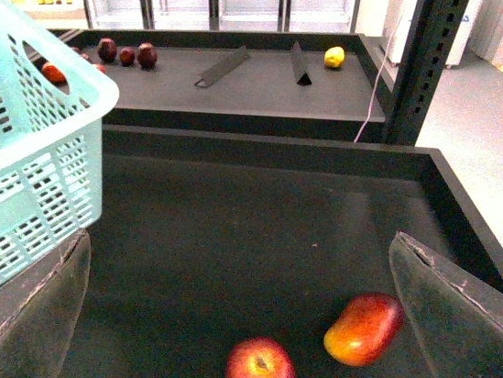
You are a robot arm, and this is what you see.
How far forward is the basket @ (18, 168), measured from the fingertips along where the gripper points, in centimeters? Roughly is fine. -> 17 cm
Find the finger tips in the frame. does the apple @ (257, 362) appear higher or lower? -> lower
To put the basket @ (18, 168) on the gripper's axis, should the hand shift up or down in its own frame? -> down
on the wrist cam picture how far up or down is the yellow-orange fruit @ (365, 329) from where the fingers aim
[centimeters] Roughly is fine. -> 32 cm down
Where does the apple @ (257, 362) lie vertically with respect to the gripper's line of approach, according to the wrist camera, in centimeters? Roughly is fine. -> 32 cm down
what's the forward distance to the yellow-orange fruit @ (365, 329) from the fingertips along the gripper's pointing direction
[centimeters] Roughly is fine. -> 20 cm
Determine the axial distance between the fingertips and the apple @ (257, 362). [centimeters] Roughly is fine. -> 16 cm
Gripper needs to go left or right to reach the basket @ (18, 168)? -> left
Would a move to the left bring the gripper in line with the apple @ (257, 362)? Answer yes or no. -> no
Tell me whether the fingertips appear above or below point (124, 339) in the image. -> above
